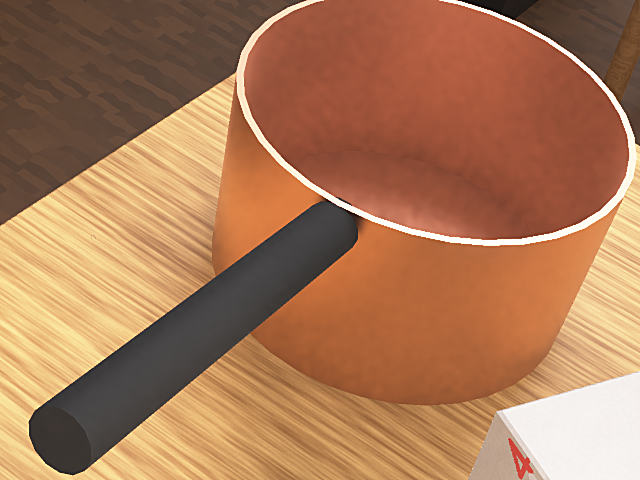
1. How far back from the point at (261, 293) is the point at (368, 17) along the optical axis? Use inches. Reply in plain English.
The point at (368, 17) sits deeper in the scene than the point at (261, 293), by 7.0 inches.
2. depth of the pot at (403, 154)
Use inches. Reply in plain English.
Along the camera's viewing axis, the pot at (403, 154) is 27.3 inches out.
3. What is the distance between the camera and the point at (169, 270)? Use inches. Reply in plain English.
The camera is separated from the point at (169, 270) by 24.1 inches.
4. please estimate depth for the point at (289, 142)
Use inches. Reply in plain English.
Looking through the camera, the point at (289, 142) is about 26.3 inches away.
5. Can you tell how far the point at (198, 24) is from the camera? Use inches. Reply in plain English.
Relative to the camera, the point at (198, 24) sits at a depth of 77.1 inches.
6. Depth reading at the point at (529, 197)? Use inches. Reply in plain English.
The camera depth at the point at (529, 197) is 26.3 inches.
